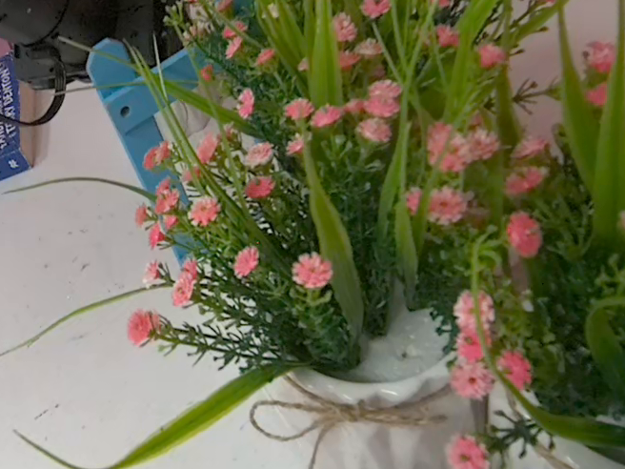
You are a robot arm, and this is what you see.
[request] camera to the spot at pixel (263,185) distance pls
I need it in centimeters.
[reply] 23
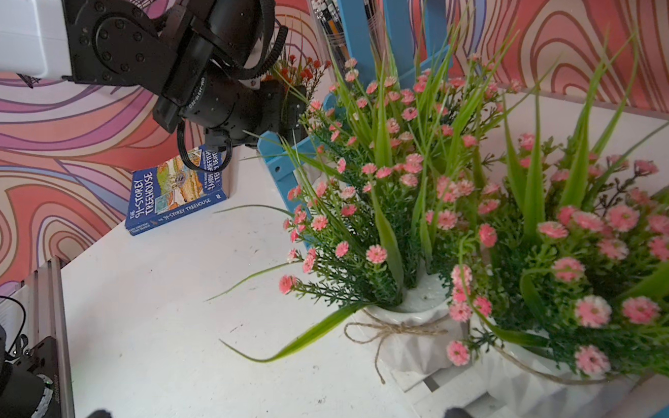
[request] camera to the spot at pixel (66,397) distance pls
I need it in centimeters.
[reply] 38
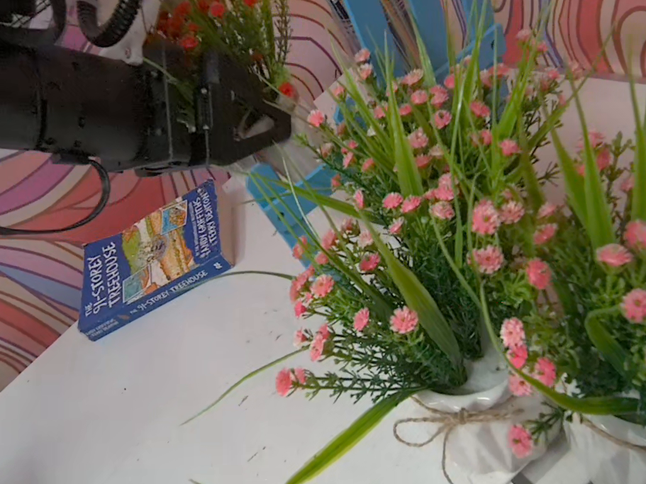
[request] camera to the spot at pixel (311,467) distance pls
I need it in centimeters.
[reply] 20
